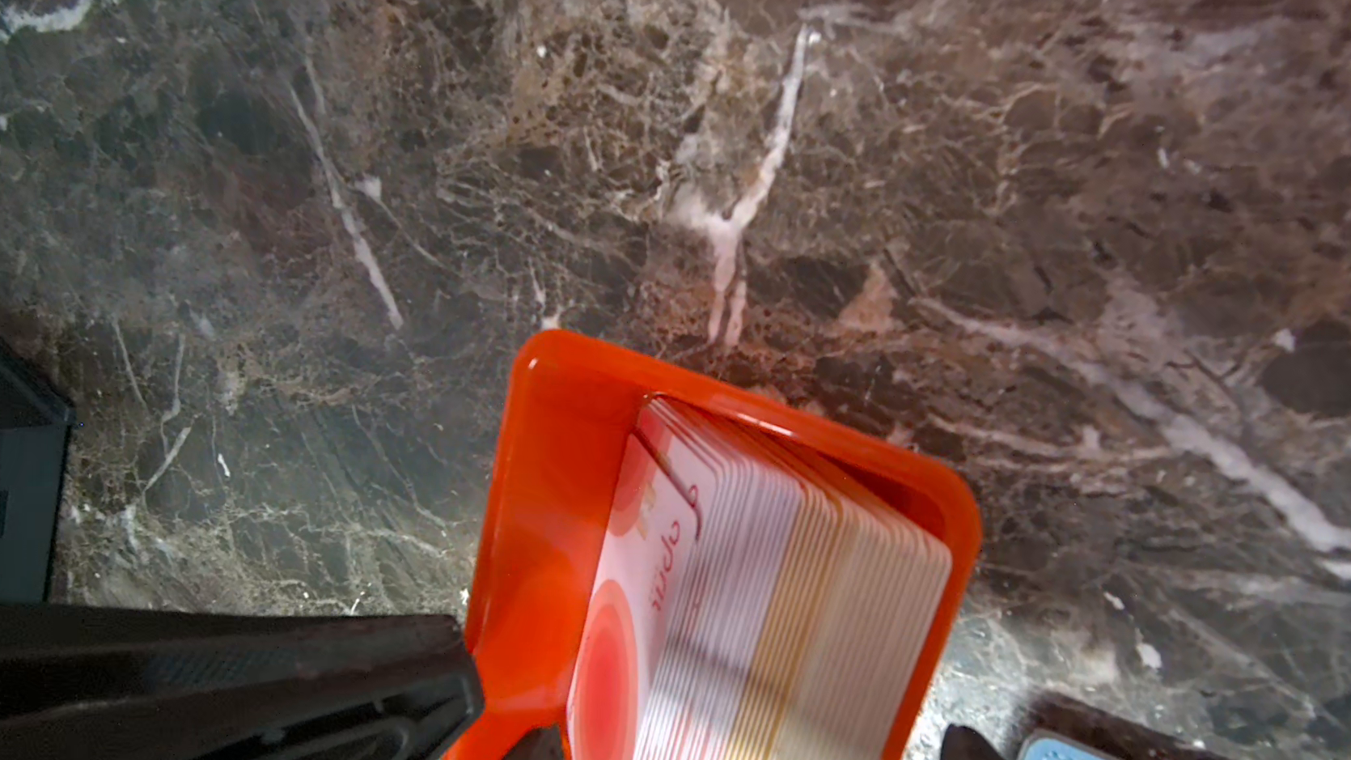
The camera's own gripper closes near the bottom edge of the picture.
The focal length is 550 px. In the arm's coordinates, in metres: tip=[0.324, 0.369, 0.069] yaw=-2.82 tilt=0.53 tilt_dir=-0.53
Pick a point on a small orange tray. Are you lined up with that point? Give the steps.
Small orange tray: at (527, 635)
Spot straight below the gripper: (759, 724)
Offset right in the picture ≈ -0.065 m
Offset up in the picture ≈ 0.003 m
Picture right, in the arm's axes = (cos(yaw), sin(yaw)) = (cos(-2.82), sin(-2.82)) = (-0.949, -0.316)
Picture up, in the arm's axes = (-sin(yaw), cos(yaw)) = (0.316, -0.949)
Move = offset right × picture right + offset up × picture up = -0.065 × (-0.949, -0.316) + 0.003 × (0.316, -0.949) = (0.063, 0.018) m
New position = tip + move = (0.324, 0.369) + (0.063, 0.018) = (0.387, 0.387) m
Distance to move = √(0.063² + 0.018²) = 0.066 m
Lined up (within 0.02 m)? 0.066 ≥ 0.02, so no
